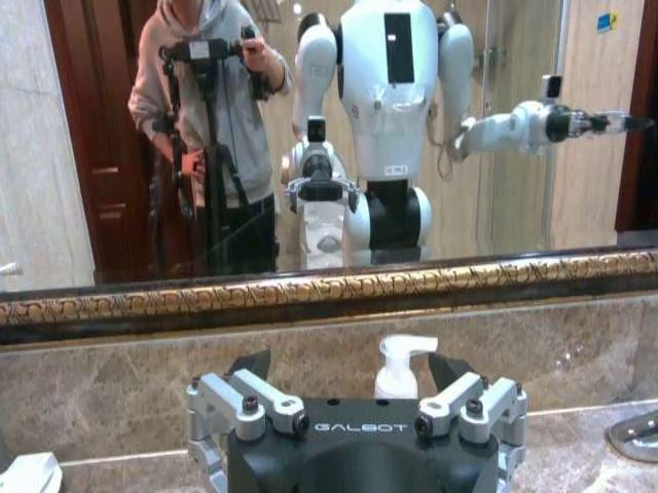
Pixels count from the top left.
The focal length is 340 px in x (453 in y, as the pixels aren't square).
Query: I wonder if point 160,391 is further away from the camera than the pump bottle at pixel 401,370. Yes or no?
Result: yes
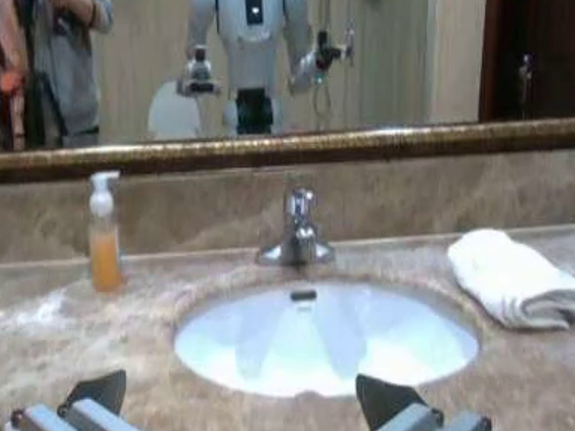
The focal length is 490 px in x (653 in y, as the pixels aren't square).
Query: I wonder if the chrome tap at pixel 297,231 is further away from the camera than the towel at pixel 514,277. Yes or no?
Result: yes
